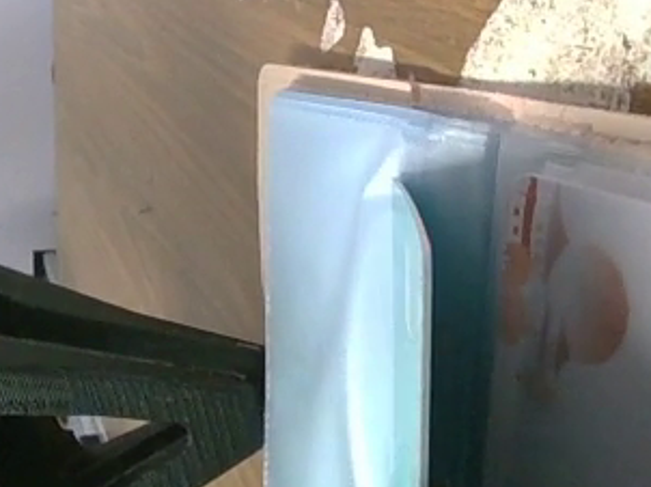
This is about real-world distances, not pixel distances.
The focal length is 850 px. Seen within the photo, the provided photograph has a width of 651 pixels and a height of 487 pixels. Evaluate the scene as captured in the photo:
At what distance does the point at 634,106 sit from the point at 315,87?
0.086 metres

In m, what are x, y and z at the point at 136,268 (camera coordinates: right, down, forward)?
(-0.073, 0.010, 0.339)

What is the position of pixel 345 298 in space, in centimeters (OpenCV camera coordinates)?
(0.4, 0.9, 13.9)

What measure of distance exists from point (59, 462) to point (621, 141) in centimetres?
15.8

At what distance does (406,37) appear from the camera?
13.4 cm

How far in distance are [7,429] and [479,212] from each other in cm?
13.7

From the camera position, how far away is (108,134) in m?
0.374

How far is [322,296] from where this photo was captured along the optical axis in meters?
0.146

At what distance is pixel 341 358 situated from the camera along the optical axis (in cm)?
14.0

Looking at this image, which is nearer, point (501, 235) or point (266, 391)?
point (501, 235)

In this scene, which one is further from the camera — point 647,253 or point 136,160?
point 136,160

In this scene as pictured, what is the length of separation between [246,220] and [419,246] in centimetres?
11.1

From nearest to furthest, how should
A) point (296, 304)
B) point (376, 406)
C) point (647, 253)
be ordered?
point (647, 253) → point (376, 406) → point (296, 304)

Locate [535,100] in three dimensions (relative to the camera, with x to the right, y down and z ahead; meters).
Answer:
(0.027, -0.018, 0.105)

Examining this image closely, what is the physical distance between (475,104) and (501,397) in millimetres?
41

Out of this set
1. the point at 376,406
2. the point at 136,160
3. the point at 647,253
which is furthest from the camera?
the point at 136,160

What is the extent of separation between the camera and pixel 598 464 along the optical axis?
8.6 cm

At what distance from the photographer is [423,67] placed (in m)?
0.130

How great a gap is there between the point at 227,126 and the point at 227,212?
0.073 feet

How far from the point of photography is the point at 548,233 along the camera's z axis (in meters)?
0.093

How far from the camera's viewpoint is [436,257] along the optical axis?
111 mm

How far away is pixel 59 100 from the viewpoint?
1.671ft

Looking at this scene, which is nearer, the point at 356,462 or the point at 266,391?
the point at 356,462
